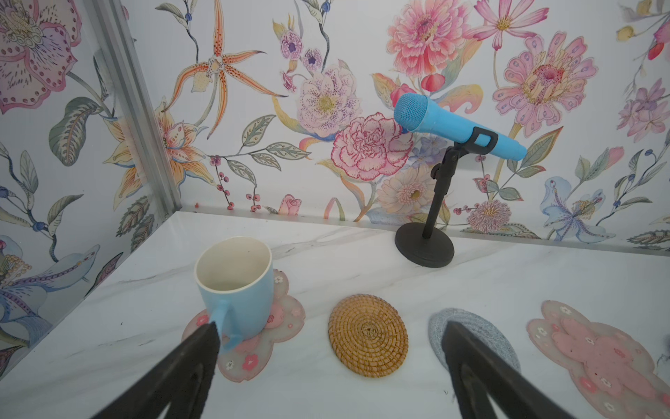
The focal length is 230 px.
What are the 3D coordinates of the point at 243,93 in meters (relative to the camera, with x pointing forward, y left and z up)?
(0.436, 0.162, 0.190)

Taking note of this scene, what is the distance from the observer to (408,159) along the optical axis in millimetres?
478

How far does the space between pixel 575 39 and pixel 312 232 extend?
1.733ft

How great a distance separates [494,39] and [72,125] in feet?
2.164

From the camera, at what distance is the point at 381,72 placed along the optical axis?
0.405 meters

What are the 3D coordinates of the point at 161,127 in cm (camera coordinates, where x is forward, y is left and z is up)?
(47.5, 34.2, 14.4)

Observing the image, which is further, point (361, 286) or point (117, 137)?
point (117, 137)

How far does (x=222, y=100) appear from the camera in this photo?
444 millimetres

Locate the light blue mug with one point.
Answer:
[235, 286]

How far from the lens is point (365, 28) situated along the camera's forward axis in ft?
1.233

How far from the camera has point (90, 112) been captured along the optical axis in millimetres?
375

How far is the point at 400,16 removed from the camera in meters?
0.365

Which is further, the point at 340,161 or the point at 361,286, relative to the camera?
the point at 340,161

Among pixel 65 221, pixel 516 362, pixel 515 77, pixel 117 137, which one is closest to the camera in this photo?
pixel 516 362

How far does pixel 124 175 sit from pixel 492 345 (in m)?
0.660

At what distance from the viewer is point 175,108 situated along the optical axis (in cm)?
45.5

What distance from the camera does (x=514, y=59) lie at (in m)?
0.384

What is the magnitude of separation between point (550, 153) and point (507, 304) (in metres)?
0.292
